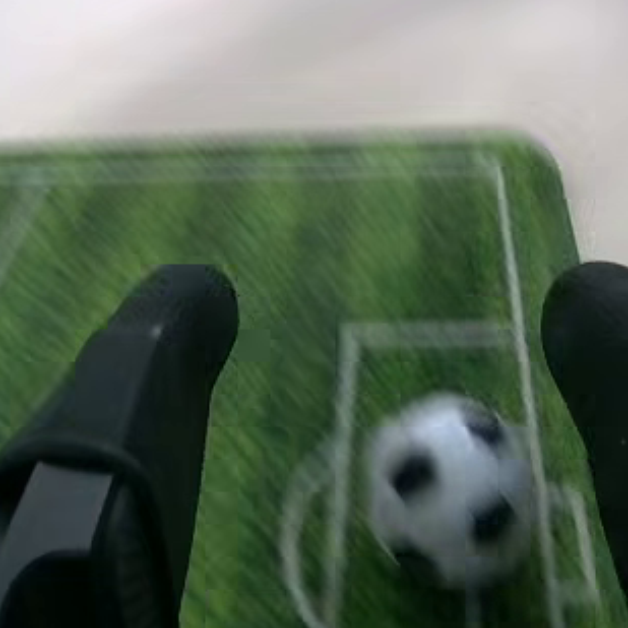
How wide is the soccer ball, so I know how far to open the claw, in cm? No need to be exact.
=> 2 cm.
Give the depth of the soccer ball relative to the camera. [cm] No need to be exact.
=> 10 cm.
